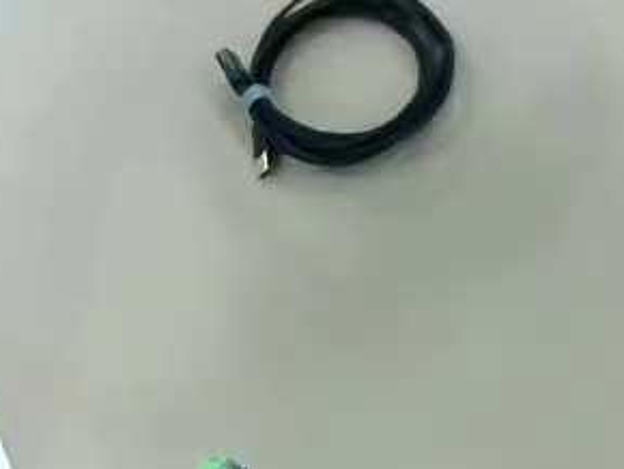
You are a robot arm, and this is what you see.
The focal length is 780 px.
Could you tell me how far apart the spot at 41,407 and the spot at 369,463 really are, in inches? 8.0
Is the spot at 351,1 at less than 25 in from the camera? yes
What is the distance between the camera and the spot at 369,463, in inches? 15.7
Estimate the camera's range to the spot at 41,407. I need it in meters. 0.448
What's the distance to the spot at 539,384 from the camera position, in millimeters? 395
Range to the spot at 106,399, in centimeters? 44.2
